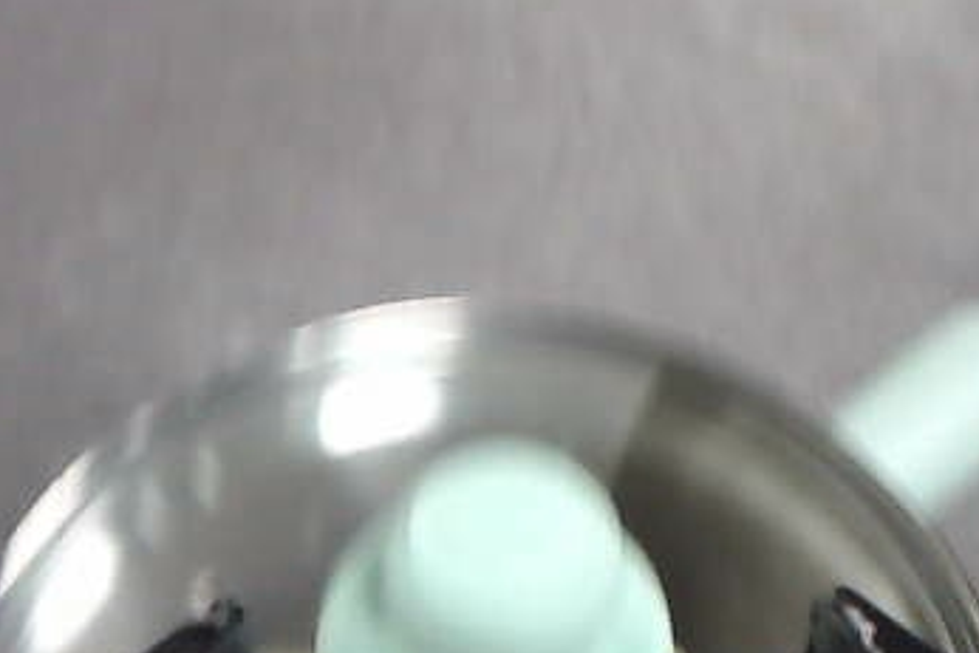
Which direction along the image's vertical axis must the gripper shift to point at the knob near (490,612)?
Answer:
Down
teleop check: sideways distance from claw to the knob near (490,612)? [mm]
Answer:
6mm to the left
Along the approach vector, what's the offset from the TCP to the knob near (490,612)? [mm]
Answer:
Roughly 22mm
